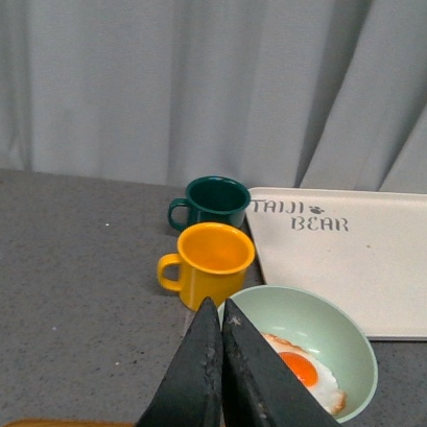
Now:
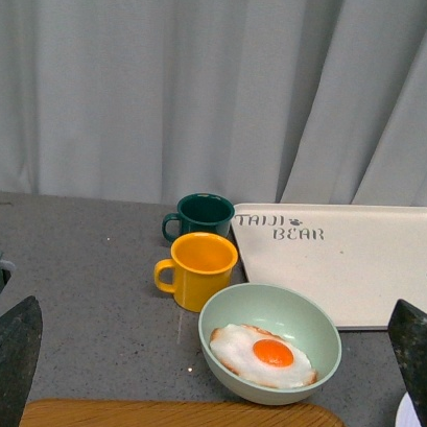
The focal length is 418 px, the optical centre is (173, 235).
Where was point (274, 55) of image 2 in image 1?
[303, 17]
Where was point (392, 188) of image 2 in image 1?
[425, 175]
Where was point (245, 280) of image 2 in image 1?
[261, 277]
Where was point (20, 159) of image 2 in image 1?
[11, 132]
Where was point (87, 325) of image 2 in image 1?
[79, 327]
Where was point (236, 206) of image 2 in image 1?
[251, 190]
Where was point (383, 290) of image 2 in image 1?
[417, 293]
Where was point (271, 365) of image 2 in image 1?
hidden
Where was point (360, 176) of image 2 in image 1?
[391, 161]
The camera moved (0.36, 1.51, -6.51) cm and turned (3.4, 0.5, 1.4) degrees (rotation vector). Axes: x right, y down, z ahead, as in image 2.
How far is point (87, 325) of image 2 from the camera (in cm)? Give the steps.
Match in image 1: (79, 327)
Lens distortion: small
Without the rotation = (79, 327) rotated by (-3.4, -0.5, -1.4) degrees = (76, 356)
Disparity in y = 356 - 325 = 31 px
Pixels from centre = 356 - 235 = 121 px
Depth = (focal length × move down - pixels from centre × move ahead) / disparity = (418 × 1.51 - 121 × (-6.51)) / 31 = (631.18 - (-787.71)) / 31 = 1418.89 / 31 = 45.8 cm
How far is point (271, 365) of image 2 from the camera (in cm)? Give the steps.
Match in image 1: hidden, so can't triangulate
Depth ≈ 39.2 cm
